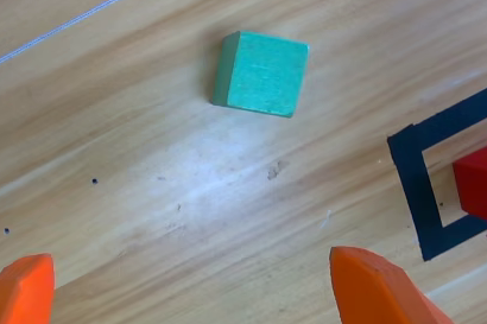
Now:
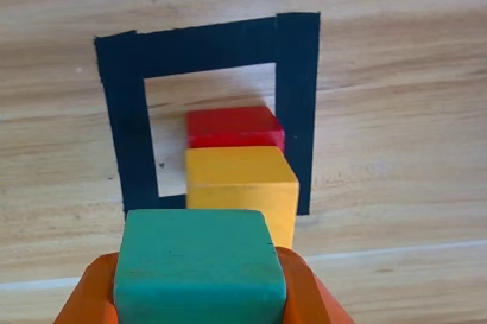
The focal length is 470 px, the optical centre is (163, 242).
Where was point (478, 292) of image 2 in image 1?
out of view
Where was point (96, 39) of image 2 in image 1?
[388, 138]
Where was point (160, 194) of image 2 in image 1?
[443, 224]
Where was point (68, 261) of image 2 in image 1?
hidden
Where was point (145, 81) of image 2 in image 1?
[423, 152]
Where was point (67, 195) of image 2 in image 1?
[380, 249]
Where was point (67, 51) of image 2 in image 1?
[370, 152]
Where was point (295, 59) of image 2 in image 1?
out of view
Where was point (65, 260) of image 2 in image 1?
hidden
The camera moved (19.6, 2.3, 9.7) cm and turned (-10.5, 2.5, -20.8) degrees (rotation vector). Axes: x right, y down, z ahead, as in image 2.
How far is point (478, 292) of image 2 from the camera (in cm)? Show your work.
Same point in image 1: out of view, so can't triangulate
Depth ≈ 28.5 cm
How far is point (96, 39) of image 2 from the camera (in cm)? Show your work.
Same point in image 1: (388, 138)
Lens distortion: small
Corrected for the turn = (388, 138) rotated by (10.5, -2.5, 20.8) degrees = (411, 136)
Parallax in x = 411 - 96 = 315 px
Pixels from centre = 411 - 163 = 248 px
Depth = (focal length · move right - pixels from centre · move ahead) / parallax = (470 · 19.6 - 248 · 9.7) / 315 = (9212 - 2405.6) / 315 = 6806.4 / 315 = 21.6 cm
